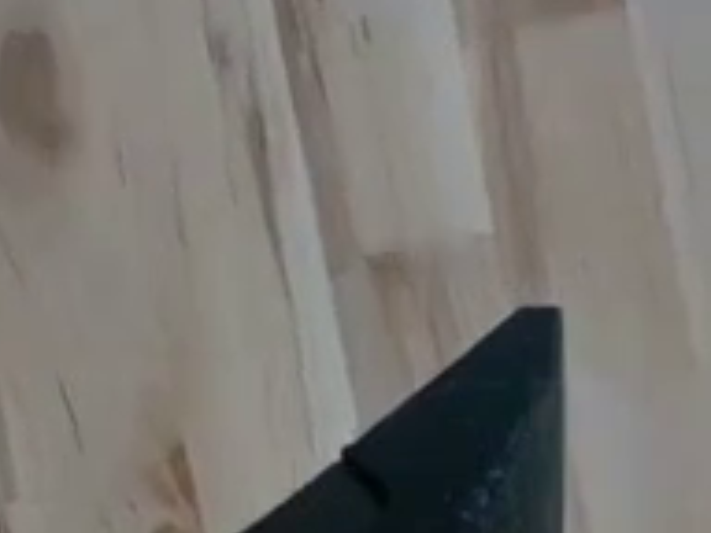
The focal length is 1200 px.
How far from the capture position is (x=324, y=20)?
0.310 m

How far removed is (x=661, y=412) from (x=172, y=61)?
0.154 meters

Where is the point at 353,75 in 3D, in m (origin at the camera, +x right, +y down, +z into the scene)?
(0.001, -0.049, 0.311)

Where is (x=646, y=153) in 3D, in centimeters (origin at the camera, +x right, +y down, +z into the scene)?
(7.4, -2.9, 29.9)

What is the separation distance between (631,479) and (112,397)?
13.4cm

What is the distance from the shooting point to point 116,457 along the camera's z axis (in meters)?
0.333

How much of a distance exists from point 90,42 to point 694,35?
0.153m

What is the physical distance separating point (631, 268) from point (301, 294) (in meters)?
0.084

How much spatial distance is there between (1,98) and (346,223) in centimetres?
9.3

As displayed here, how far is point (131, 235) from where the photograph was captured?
12.81 inches

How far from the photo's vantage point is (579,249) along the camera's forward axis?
0.305 meters

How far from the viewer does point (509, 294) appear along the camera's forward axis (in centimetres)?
31.0

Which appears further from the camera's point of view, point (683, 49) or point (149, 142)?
point (149, 142)

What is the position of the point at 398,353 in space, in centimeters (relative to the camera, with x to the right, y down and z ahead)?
(1.2, 2.2, 31.6)

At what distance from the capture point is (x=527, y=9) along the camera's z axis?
0.986 feet

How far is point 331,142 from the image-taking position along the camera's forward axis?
1.029 feet

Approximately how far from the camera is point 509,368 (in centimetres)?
9.1

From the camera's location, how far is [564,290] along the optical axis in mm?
307

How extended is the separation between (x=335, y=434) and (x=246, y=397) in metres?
0.025
